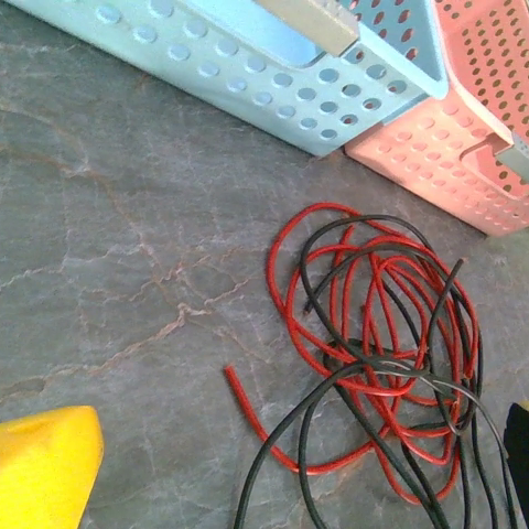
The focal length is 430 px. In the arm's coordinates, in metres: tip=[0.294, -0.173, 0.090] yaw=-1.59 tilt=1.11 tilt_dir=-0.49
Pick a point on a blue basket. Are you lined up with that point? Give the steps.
Blue basket: pixel (228, 52)
Spot straight below the gripper: (148, 447)
Offset right in the picture ≈ -0.007 m (measured in the arm's xy plane; from this camera angle, the point appears right of the landing spot)
Offset up in the picture ≈ 0.154 m
Picture right, in the arm's axes = (cos(yaw), sin(yaw)) = (cos(-1.59), sin(-1.59)) = (-0.019, -1.000)
Picture up, in the arm's axes = (-sin(yaw), cos(yaw)) = (1.000, -0.019)
Move = offset right × picture right + offset up × picture up = -0.007 × (-0.019, -1.000) + 0.154 × (1.000, -0.019) = (0.154, 0.004) m
Goal = tip + move = (0.294, -0.173) + (0.154, 0.004) = (0.448, -0.169) m
Length of the move = √(0.154² + 0.004²) = 0.154 m
Lined up (within 0.02 m)? 0.154 ≥ 0.02, so no
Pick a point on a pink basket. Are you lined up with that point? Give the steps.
Pink basket: pixel (449, 149)
Spot straight below the gripper: (148, 447)
Offset right in the picture ≈ 0.141 m
Offset up in the picture ≈ 0.174 m
Picture right, in the arm's axes = (cos(yaw), sin(yaw)) = (cos(-1.59), sin(-1.59)) = (-0.019, -1.000)
Picture up, in the arm's axes = (-sin(yaw), cos(yaw)) = (1.000, -0.019)
Move = offset right × picture right + offset up × picture up = 0.141 × (-0.019, -1.000) + 0.174 × (1.000, -0.019) = (0.171, -0.144) m
Goal = tip + move = (0.294, -0.173) + (0.171, -0.144) = (0.465, -0.317) m
Length of the move = √(0.171² + (-0.144)²) = 0.224 m
Lined up (within 0.02 m)? 0.224 ≥ 0.02, so no
